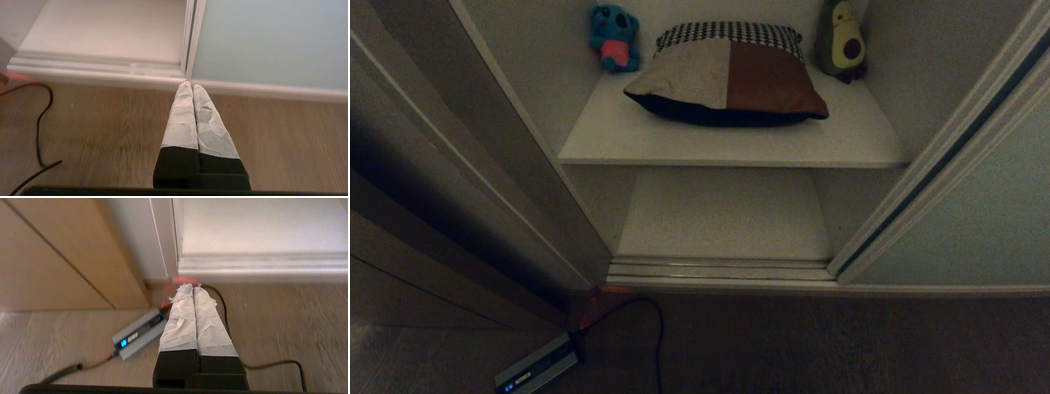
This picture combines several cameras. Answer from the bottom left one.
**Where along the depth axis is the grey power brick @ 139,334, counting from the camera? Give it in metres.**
0.68 m, roughly.

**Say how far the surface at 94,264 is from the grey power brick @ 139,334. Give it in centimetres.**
Around 31 cm, point to point.

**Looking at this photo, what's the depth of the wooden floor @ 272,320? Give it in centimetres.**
About 72 cm.

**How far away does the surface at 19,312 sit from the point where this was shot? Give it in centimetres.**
About 83 cm from the camera.

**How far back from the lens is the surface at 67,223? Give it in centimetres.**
Roughly 36 cm from the viewpoint.

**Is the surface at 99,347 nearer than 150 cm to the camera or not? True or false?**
true

